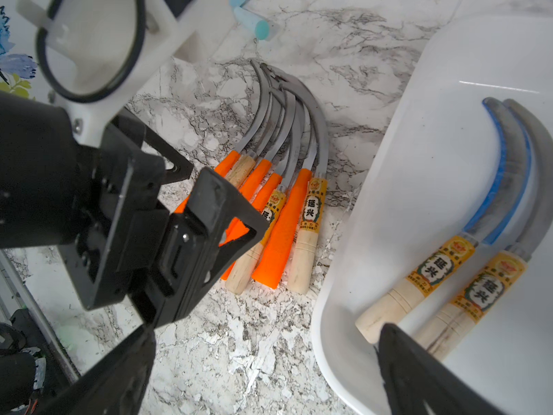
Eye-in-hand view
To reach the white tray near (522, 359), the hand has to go right.
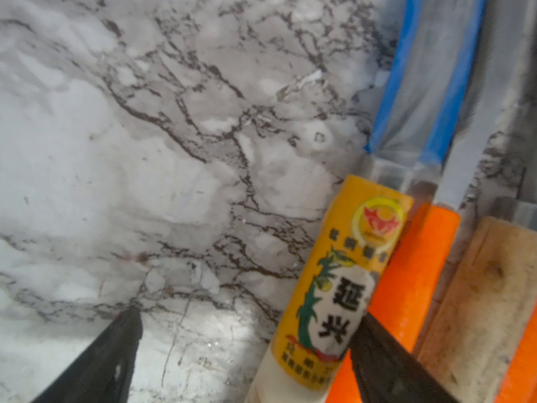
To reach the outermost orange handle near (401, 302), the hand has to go right.
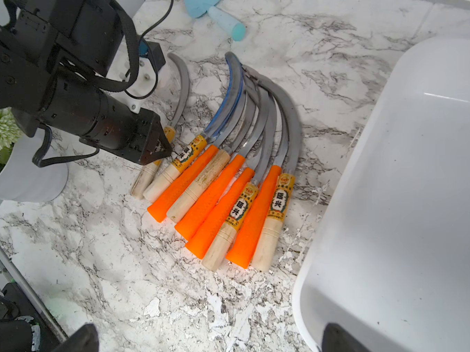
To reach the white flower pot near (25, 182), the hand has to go left.
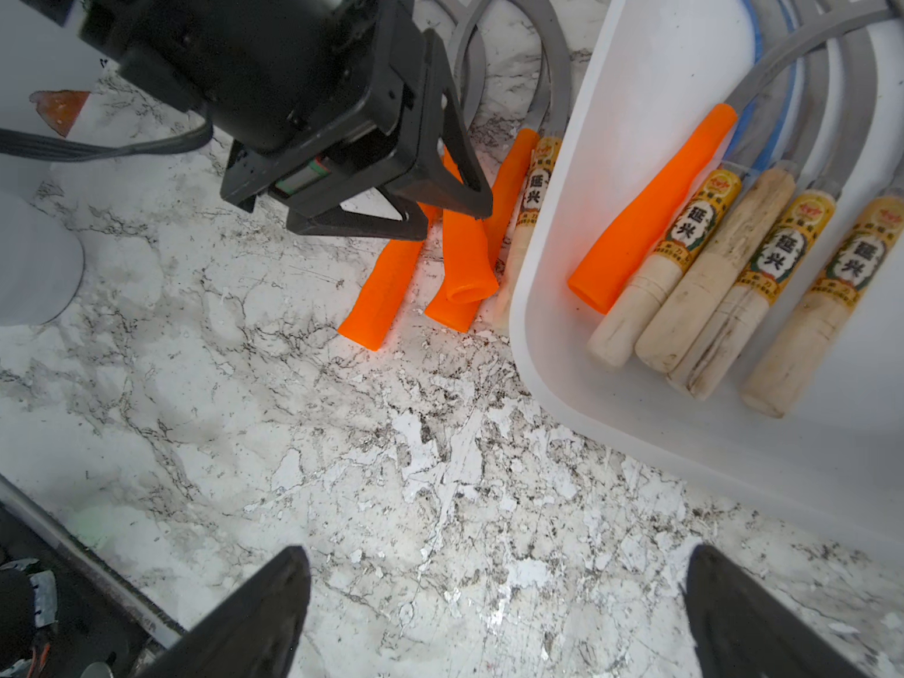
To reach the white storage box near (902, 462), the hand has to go right.
